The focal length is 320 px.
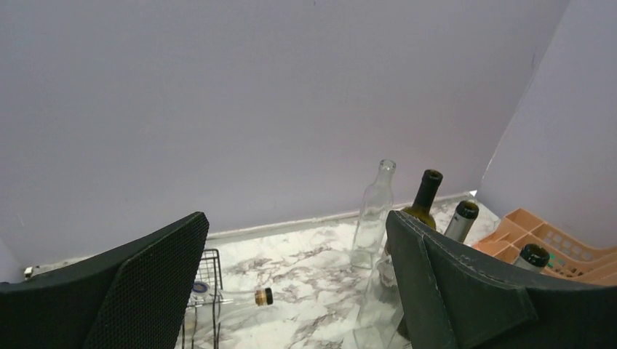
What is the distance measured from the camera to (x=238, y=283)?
2.077ft

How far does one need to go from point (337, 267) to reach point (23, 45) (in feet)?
2.129

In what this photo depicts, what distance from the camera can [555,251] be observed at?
2.244ft

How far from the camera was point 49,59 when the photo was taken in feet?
1.477

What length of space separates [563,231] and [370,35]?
696 mm

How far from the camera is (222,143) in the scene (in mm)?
619

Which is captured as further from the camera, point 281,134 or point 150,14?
point 281,134

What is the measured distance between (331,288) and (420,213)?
0.250 meters

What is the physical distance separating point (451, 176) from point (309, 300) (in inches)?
22.85

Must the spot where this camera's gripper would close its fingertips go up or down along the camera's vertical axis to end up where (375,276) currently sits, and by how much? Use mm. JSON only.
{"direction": "down", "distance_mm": 153}

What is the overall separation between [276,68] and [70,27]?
0.306 meters

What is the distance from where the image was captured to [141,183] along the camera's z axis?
61.0 cm

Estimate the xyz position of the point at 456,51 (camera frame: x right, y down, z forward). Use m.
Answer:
(0.318, -0.278, 0.683)

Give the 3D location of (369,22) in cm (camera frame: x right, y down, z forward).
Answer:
(10.7, -29.0, 58.0)

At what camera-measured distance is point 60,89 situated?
475 millimetres

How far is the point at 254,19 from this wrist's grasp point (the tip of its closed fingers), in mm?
466

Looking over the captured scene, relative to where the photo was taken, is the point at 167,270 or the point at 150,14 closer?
the point at 167,270

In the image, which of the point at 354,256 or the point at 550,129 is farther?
the point at 550,129

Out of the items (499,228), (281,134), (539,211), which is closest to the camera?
(281,134)

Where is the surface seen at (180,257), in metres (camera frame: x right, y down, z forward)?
(-0.049, 0.030, 0.118)

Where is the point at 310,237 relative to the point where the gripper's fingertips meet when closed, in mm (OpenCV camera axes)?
(5, 124, 613)

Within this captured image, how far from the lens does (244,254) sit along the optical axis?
69.8cm

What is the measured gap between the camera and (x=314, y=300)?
0.617 metres

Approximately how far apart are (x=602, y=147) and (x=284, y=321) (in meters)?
0.781

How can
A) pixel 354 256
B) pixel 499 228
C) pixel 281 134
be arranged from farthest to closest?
1. pixel 499 228
2. pixel 354 256
3. pixel 281 134

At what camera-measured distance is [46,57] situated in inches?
17.62

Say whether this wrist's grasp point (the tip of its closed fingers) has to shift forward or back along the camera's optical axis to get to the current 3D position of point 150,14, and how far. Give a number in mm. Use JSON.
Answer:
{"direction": "forward", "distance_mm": 313}
